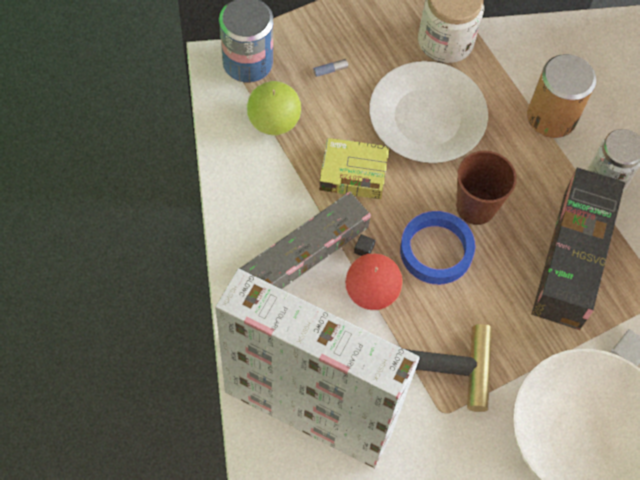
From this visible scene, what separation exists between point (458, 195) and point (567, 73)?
0.227 meters

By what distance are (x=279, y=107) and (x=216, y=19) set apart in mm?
478

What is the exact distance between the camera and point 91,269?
2497mm

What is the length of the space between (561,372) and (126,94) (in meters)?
1.579

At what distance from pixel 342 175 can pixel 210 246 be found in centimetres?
20.5

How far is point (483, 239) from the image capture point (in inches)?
60.46

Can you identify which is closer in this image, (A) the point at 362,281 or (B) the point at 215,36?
(A) the point at 362,281

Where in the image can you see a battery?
[330, 67]

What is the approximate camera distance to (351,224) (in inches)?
58.69

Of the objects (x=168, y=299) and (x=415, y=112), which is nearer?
(x=415, y=112)

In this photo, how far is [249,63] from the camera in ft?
5.191

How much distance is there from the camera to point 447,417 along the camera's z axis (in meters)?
1.427

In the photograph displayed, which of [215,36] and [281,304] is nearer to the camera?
[281,304]

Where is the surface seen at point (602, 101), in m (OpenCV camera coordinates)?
(0.415, -0.203, 1.645)

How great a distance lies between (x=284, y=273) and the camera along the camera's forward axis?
4.777 ft

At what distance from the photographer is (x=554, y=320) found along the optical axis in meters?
1.481

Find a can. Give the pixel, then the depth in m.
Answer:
[246, 40], 1.534 m

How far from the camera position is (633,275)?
152.1 centimetres

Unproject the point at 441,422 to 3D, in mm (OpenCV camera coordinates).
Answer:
(154, 232, 1424)
